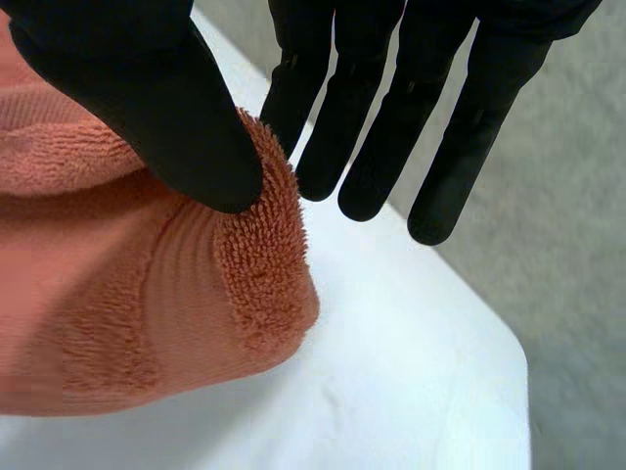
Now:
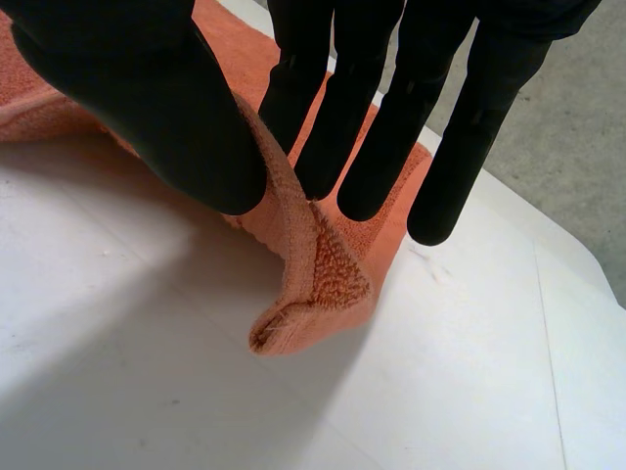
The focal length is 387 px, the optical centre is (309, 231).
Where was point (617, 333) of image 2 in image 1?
[508, 453]
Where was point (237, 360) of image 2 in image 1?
out of view
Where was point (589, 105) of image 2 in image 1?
[537, 223]
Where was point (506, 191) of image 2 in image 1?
[455, 283]
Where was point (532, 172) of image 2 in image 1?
[482, 268]
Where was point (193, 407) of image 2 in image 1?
out of view
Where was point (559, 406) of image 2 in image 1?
out of view
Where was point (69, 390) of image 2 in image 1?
out of view
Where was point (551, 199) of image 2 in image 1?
[495, 294]
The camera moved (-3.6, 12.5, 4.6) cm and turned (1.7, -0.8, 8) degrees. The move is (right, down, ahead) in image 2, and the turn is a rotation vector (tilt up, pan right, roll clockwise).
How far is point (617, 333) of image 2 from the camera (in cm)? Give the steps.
Same point in image 1: (508, 453)
Lens distortion: small
Without the rotation = (508, 453) rotated by (-1.7, 0.8, -8) degrees = (549, 439)
Parallax in y = 439 - 333 = 106 px
Pixels from centre = 439 - 231 = 208 px
Depth = (focal length × move down - pixels from centre × move ahead) / parallax = (387 × 12.5 - 208 × 4.6) / 106 = (4837.5 - 956.8) / 106 = 3880.7 / 106 = 36.6 cm
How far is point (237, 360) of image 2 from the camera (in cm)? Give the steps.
Same point in image 1: out of view, so can't triangulate
Estimated depth ≈ 14.0 cm
